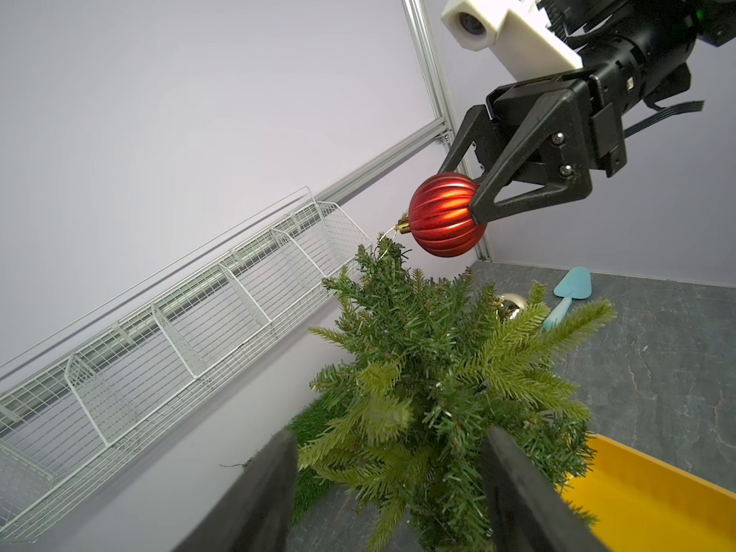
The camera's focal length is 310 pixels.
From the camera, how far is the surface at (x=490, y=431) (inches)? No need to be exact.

It's about 4 in away.

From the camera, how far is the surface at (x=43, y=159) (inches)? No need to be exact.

It's about 17 in away.

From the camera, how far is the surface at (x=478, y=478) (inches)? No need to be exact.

It's about 9 in away.

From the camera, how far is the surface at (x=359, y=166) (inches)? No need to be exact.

It's about 28 in away.

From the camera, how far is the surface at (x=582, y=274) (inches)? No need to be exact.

It's about 27 in away.

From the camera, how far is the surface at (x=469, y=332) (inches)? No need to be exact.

It's about 11 in away.

